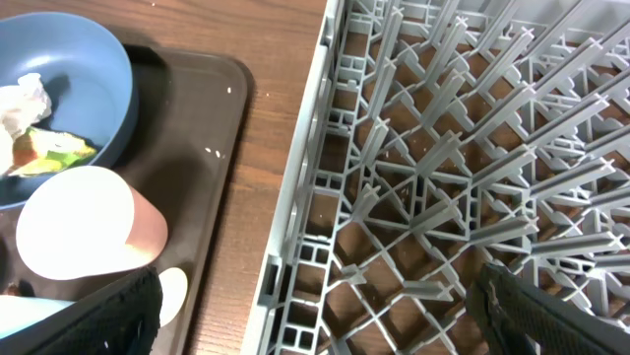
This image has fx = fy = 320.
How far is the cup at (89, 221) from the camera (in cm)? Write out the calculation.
True span ≈ 7.8 cm
Opposite edges: (81, 166), (98, 274)
Span in the image = √((98 − 81)² + (274 − 166)²) = 109 px
Depth = focal length × true span / span in the image = 320 × 7.8 / 109 = 22.9 cm
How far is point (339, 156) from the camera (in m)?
0.32
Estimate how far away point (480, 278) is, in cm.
9.1
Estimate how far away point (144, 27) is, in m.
0.38
